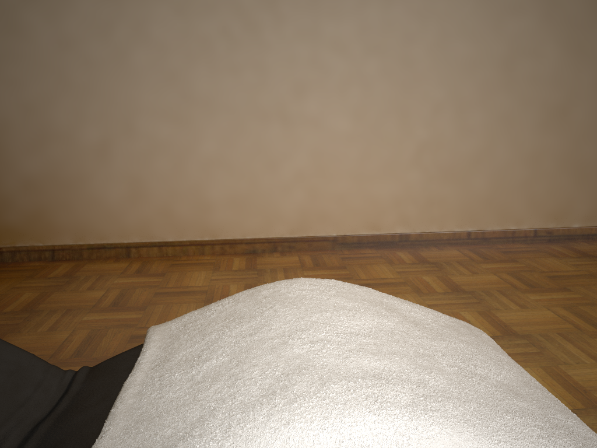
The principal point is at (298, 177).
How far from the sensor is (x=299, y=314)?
962 millimetres

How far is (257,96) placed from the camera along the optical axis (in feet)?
10.7

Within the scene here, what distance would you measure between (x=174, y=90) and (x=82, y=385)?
7.79 ft

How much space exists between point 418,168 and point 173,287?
173cm

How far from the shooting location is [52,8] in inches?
121

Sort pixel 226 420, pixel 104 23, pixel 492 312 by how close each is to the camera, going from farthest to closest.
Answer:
pixel 104 23, pixel 492 312, pixel 226 420

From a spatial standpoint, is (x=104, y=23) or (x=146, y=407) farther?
(x=104, y=23)

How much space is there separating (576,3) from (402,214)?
70.4 inches

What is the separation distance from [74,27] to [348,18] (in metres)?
1.68

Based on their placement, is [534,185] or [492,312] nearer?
[492,312]

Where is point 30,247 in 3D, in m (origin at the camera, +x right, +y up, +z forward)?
(-1.68, -0.44, 3.23)

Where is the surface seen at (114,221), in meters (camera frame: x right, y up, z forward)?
(-1.17, -0.28, 3.26)

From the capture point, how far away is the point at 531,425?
0.74 metres

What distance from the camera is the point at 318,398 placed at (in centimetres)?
68

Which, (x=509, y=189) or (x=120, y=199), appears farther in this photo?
(x=509, y=189)

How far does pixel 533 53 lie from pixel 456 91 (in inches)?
22.4

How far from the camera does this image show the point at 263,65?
3.23 meters

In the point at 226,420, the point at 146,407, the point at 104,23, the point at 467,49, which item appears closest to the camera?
the point at 226,420

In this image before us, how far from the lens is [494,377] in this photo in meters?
0.90

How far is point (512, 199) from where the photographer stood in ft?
11.4

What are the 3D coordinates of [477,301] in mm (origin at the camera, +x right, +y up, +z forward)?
(846, -585, 2438)

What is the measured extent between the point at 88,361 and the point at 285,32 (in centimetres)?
218

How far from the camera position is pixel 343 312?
97cm
